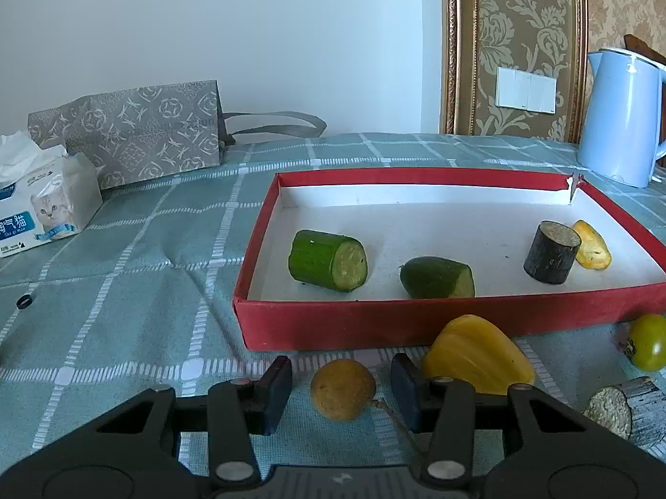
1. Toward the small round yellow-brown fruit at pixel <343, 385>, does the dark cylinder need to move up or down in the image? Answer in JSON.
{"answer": "down"}
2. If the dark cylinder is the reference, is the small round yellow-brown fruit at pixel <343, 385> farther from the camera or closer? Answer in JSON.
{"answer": "closer"}
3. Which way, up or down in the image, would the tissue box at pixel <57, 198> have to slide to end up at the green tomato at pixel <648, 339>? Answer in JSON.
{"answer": "down"}
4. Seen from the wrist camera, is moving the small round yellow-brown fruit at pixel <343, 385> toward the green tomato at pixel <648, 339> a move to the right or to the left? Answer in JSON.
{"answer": "right"}
